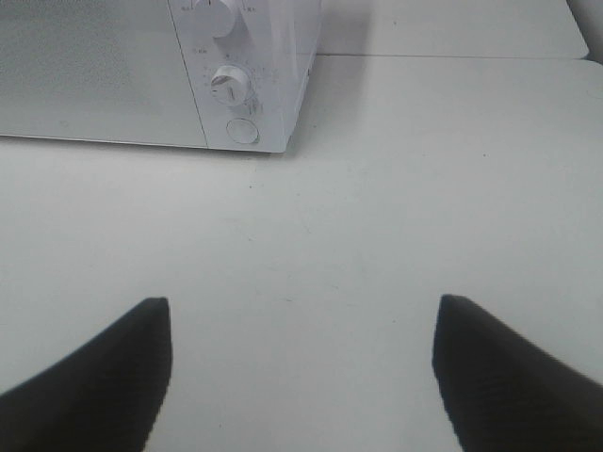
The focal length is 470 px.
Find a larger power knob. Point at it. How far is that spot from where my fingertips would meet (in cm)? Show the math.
Where the fingertips would meet: at (301, 329), depth ≈ 12.0 cm
Larger power knob: at (217, 14), depth ≈ 40.3 cm
Ahead = object depth − fingertip depth = 40.3 − 12.0 = 28.3 cm
Right of the fingertips ≈ -7.2 cm
Down from the fingertips ≈ -19.5 cm
Distance = √(ahead² + right² + down²) = √(28.3² + (-7.2)² + (-19.5)²) = 35.1 cm
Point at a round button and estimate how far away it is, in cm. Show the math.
Position in the image: (241, 131)
Edges: (227, 131), (257, 131)
Size in the image = 257 − 227 = 30 px
Physical size ≈ 3.4 cm
Depth = focal length × physical size / size in the image = 470 × 3.4 / 30 = 53.3 cm
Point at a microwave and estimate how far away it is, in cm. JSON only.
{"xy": [210, 74], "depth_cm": 46.7}
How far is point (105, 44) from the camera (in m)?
0.464
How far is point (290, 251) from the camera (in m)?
0.453
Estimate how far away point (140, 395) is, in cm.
10.0
